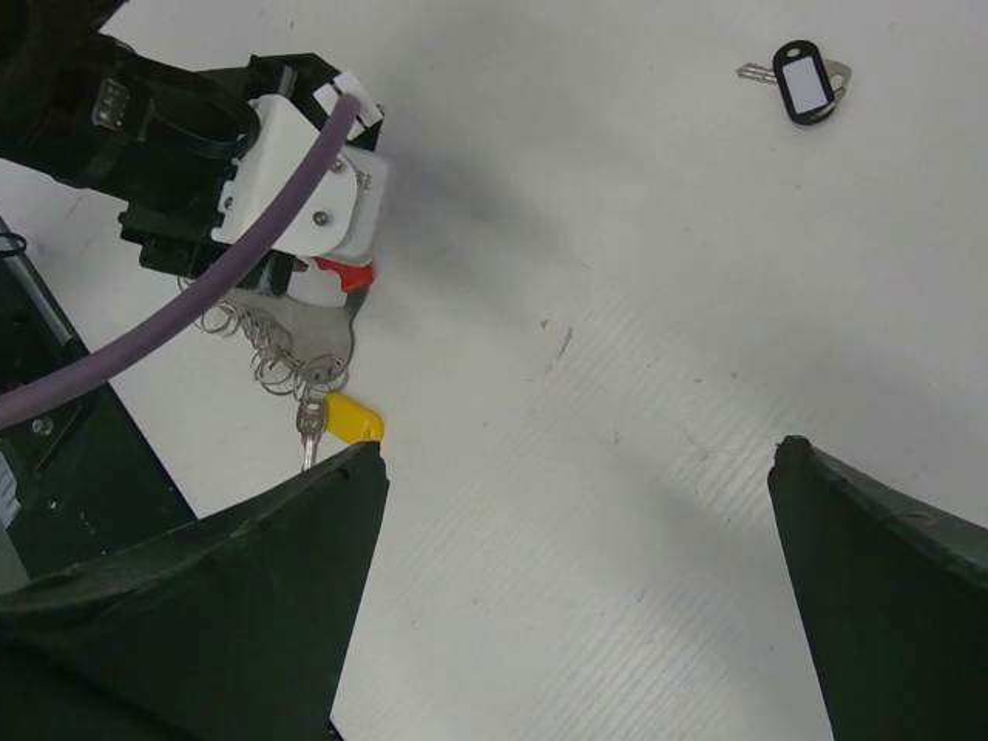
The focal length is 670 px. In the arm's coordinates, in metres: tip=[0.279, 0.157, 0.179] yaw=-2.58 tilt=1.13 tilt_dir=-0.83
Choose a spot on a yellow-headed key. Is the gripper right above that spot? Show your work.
Yellow-headed key: pixel (357, 425)
Going straight down, the gripper lands at: (715, 487)
Gap right in the image ≈ -0.200 m
Gap up in the image ≈ 0.039 m
Image right, in the arm's axes = (cos(yaw), sin(yaw)) = (cos(-2.58), sin(-2.58)) = (-0.846, -0.533)
Image up, in the arm's axes = (-sin(yaw), cos(yaw)) = (0.533, -0.846)
Move = gap right × image right + gap up × image up = -0.200 × (-0.846, -0.533) + 0.039 × (0.533, -0.846) = (0.190, 0.074) m
Target = tip + move = (0.279, 0.157) + (0.190, 0.074) = (0.469, 0.231) m
Distance to move = √(0.190² + 0.074²) = 0.204 m
Lined up (within 0.02 m)? 0.204 ≥ 0.02, so no
